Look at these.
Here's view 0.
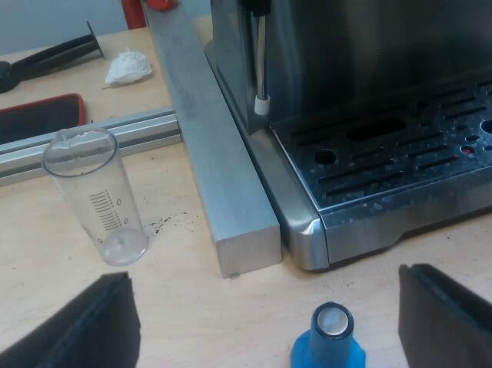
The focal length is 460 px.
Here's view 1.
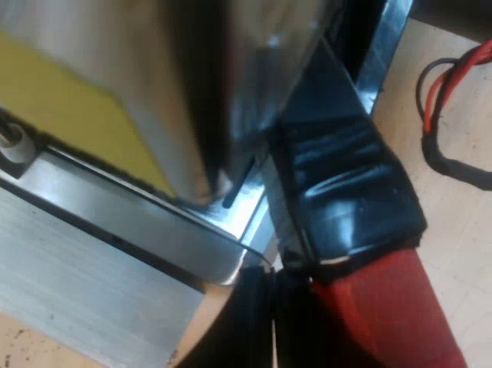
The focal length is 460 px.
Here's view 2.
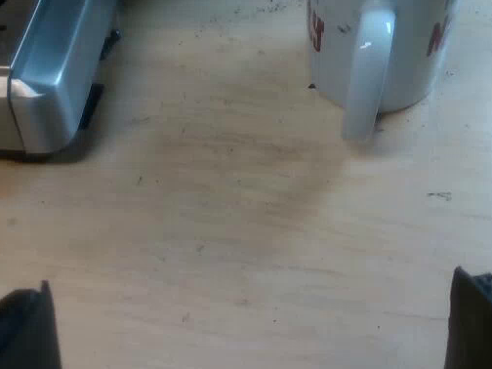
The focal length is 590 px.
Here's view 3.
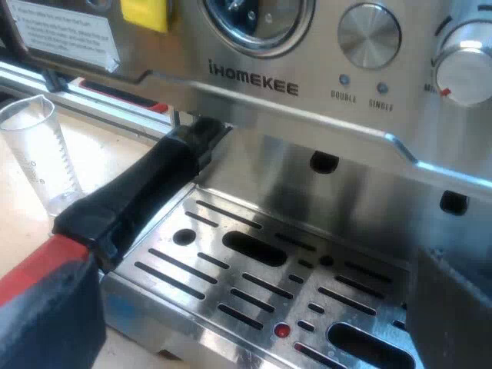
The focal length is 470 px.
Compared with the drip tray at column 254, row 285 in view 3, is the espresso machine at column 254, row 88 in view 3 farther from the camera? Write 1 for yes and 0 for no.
0
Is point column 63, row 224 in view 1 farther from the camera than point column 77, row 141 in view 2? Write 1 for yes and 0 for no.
0
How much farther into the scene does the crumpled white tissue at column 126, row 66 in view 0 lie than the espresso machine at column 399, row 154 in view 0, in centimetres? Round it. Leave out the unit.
18
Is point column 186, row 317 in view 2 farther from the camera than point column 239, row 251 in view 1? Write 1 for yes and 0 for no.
1
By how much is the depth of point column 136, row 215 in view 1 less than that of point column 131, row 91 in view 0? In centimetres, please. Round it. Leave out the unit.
35
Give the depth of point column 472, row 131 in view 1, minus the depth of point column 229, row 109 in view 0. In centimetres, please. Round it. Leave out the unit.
-15
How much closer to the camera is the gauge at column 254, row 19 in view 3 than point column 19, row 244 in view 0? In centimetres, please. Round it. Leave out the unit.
26
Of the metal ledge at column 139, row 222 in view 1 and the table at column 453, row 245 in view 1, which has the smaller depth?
metal ledge
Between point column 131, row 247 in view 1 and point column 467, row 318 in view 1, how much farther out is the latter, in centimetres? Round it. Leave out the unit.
6
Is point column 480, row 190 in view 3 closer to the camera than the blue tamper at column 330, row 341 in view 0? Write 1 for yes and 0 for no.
1
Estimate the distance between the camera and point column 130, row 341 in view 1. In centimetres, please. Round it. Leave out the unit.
22
